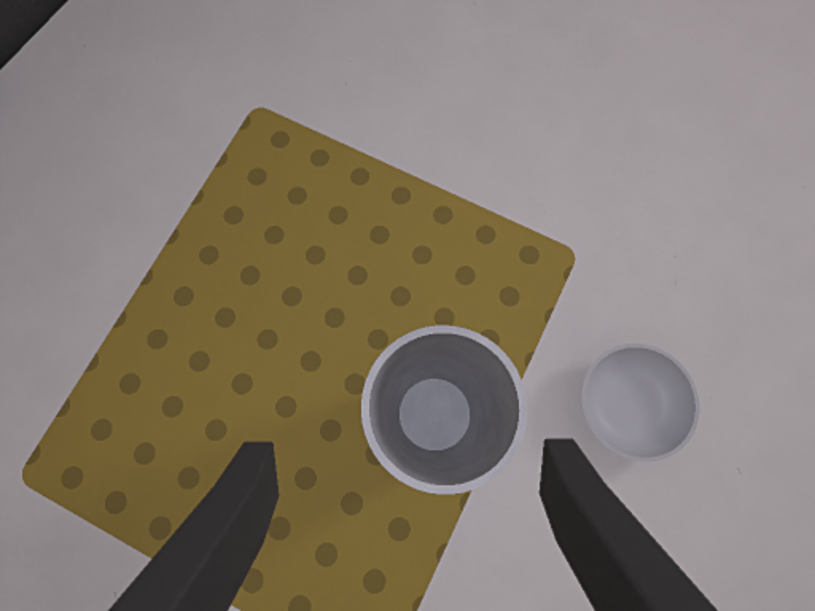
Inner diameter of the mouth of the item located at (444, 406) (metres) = 0.081 m
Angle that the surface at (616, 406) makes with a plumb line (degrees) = 90°
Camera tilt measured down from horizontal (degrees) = 77°
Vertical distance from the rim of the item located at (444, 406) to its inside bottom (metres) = 0.127 m
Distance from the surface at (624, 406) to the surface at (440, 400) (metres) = 0.142 m
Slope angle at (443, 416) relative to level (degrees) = 0°
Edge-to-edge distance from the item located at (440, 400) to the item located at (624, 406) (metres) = 0.073 m
